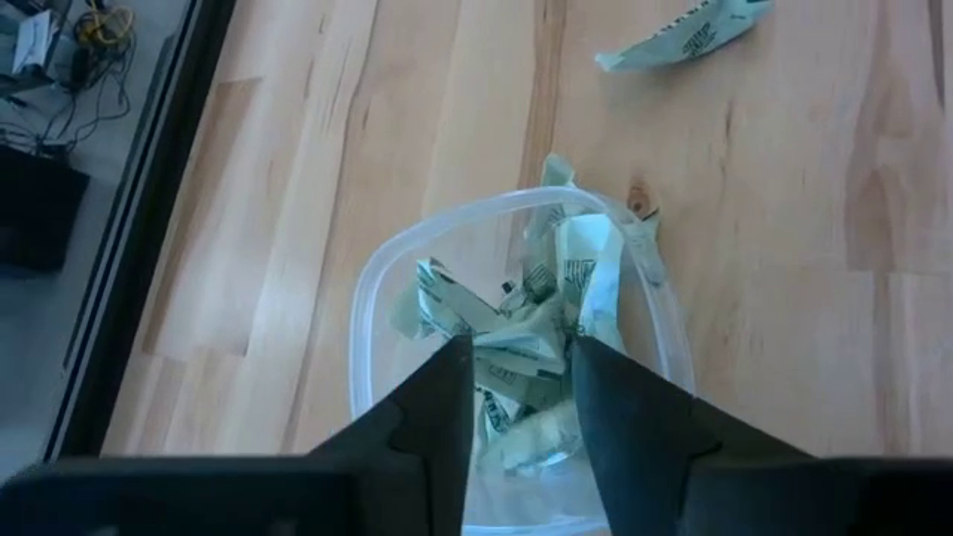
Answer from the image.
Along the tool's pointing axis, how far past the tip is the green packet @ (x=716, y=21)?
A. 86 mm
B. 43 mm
A
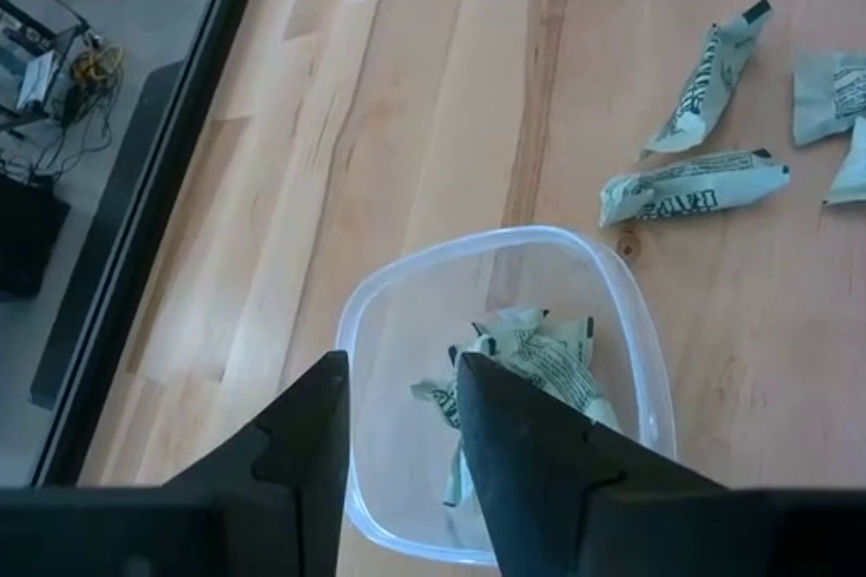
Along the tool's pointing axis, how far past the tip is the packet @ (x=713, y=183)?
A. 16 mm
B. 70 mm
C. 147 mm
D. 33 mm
B
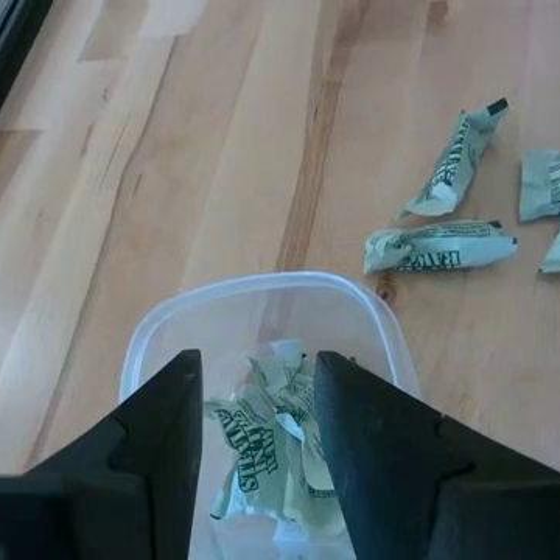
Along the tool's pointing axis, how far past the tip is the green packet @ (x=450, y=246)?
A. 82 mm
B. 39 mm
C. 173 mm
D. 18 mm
A
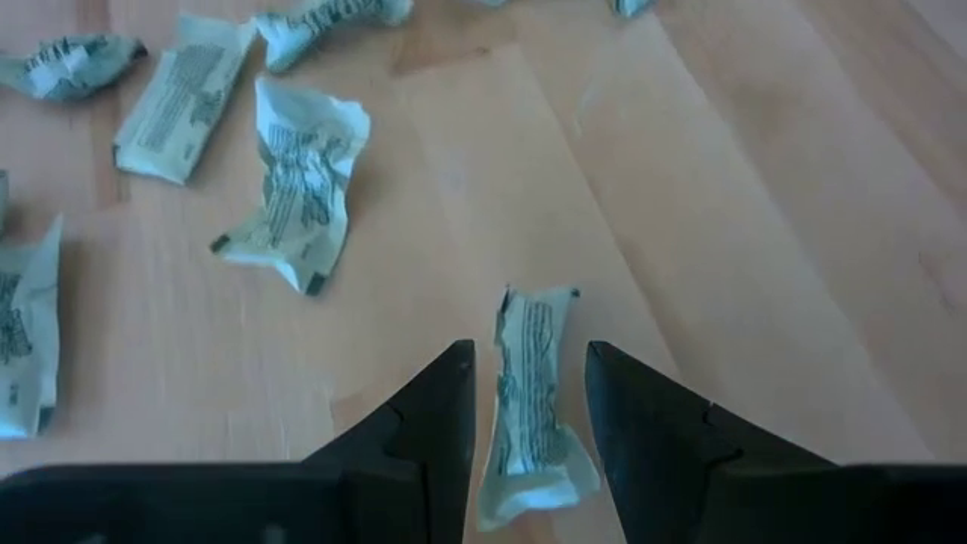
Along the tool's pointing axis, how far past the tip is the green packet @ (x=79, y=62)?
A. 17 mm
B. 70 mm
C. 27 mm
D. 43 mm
B
